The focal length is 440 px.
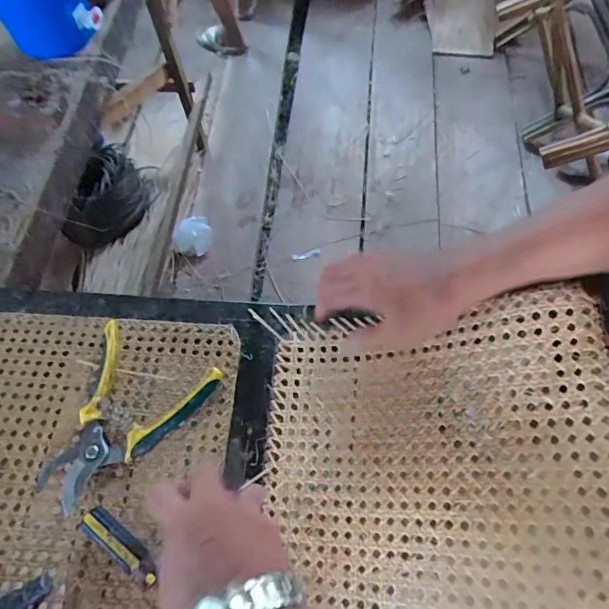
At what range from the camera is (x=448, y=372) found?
404mm

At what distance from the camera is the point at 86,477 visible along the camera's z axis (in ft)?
1.392

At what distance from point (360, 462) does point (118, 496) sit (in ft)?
0.771

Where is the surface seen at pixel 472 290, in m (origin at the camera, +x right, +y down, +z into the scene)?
(0.136, -0.012, 0.361)

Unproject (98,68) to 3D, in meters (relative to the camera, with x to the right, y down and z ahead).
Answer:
(-0.396, -0.455, 0.855)

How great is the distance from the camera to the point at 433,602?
13.15 inches

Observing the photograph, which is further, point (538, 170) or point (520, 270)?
point (538, 170)

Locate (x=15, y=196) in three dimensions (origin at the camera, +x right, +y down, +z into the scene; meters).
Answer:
(-0.454, -0.169, 0.698)

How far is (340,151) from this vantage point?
1580 millimetres

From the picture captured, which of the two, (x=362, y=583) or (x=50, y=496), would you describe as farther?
(x=50, y=496)

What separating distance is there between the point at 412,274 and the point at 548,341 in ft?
0.403

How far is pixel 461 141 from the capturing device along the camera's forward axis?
159.6 centimetres

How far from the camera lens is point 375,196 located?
149.0 cm

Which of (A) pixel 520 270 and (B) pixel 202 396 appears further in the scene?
(B) pixel 202 396

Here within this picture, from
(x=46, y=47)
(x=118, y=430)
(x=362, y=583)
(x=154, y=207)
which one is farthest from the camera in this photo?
(x=154, y=207)

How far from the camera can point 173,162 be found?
1603 mm

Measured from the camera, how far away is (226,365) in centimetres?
48.5

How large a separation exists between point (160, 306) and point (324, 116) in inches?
53.13

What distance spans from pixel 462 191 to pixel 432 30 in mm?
752

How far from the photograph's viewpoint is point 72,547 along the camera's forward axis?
40.8 cm

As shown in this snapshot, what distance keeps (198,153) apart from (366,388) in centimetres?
137.2

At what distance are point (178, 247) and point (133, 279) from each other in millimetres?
175

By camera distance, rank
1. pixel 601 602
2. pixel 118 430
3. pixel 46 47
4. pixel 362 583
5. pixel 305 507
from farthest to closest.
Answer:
pixel 46 47 > pixel 118 430 > pixel 305 507 > pixel 362 583 > pixel 601 602
